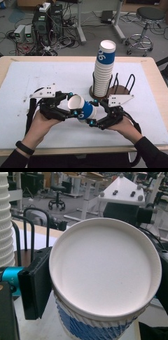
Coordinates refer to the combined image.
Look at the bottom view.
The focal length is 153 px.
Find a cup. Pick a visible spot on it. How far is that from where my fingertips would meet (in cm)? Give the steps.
Where the fingertips would meet: pixel (99, 265), depth ~ 11.4 cm
Cup: pixel (103, 273), depth ~ 8.6 cm
Ahead = object depth - fingertip depth = 8.6 - 11.4 = -2.8 cm
Right of the fingertips ~ 0.0 cm
Down from the fingertips ~ 0.3 cm
Straight-line distance = sqrt(ahead**2 + right**2 + down**2) = sqrt((-2.8)**2 + 0.0**2 + 0.3**2) = 2.8 cm
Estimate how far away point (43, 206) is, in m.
3.172
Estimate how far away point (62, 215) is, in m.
2.923
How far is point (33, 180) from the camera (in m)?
3.751
